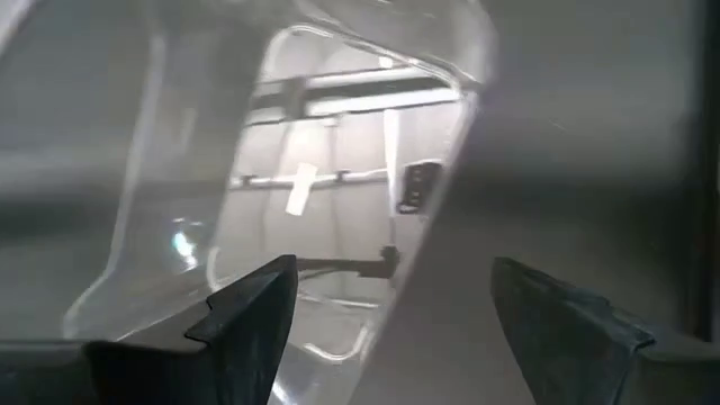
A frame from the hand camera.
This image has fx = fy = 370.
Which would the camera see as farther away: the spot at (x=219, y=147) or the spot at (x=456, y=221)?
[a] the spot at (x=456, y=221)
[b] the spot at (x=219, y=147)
[b] the spot at (x=219, y=147)
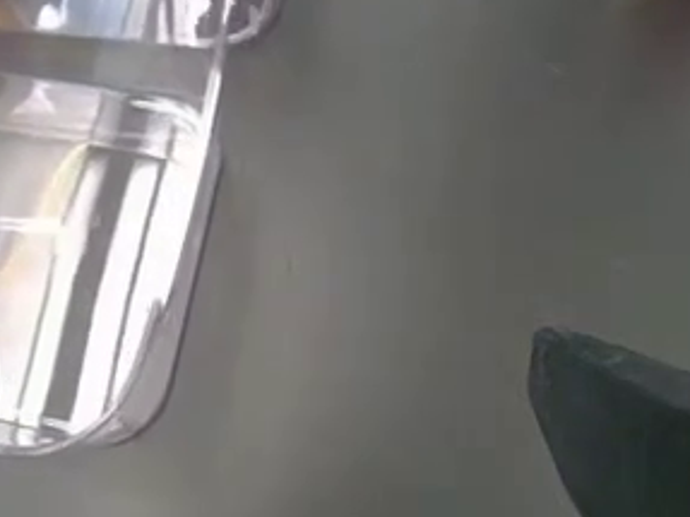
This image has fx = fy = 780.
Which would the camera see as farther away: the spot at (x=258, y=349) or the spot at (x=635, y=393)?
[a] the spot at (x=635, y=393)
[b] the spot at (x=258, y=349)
[b] the spot at (x=258, y=349)
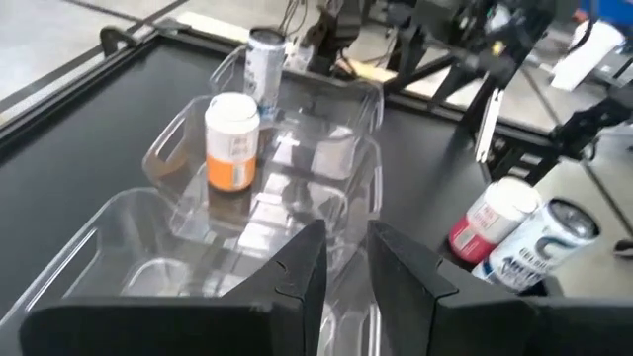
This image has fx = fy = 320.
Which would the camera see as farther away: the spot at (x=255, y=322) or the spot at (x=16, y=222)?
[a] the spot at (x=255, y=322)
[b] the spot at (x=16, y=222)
[b] the spot at (x=16, y=222)
